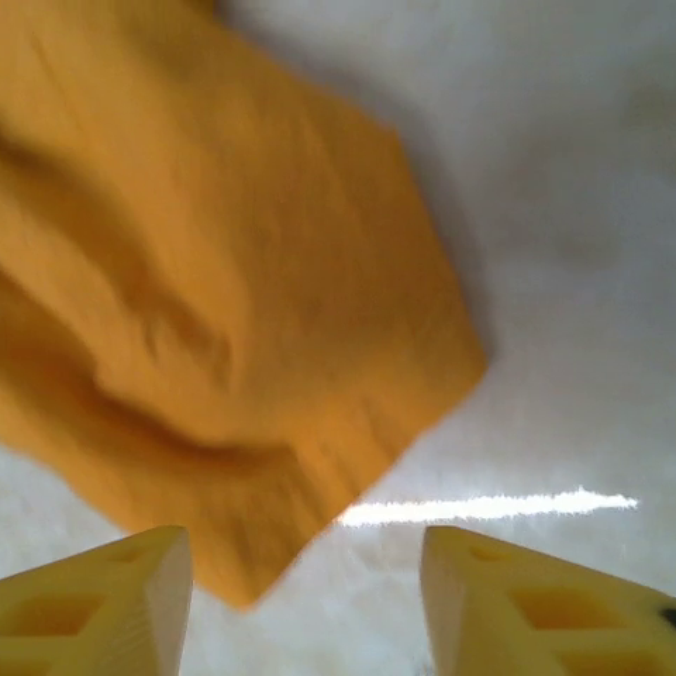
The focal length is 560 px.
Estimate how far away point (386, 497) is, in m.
0.17
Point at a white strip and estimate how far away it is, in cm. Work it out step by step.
Location: (486, 507)
Edge pixels: (339, 518), (630, 497)
Apparent span = √((630 − 339)² + (518 − 497)²) = 292 px
True span ≈ 8.0 cm
Depth = focal length × true span / apparent span = 560 × 8.0 / 292 = 15.3 cm
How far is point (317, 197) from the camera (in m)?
0.14
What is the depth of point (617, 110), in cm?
12.8
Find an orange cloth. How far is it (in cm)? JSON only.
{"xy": [144, 254], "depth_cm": 15.7}
